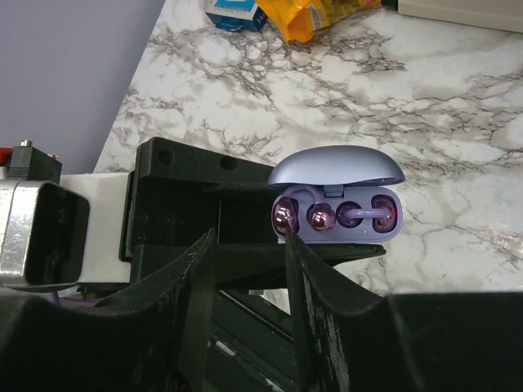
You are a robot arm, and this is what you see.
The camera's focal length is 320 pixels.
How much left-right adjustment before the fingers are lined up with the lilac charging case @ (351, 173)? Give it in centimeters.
About 4.3 centimeters to the right, I think.
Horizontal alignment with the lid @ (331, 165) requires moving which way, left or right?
From what I can see, right.
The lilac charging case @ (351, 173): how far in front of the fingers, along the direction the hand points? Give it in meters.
About 0.013 meters along the axis.
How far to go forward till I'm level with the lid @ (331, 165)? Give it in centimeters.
Roughly 1.8 centimeters.
